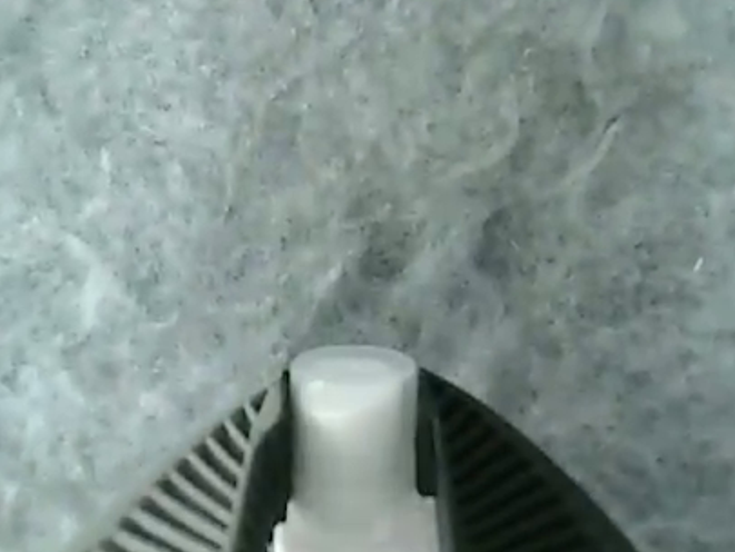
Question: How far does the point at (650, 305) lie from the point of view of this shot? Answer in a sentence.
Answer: The range from the camera to the point at (650, 305) is 14.0 centimeters.

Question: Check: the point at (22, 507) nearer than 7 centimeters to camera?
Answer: No

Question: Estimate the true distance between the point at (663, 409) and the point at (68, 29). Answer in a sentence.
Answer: The segment joining the point at (663, 409) and the point at (68, 29) has a length of 12.4 centimeters.

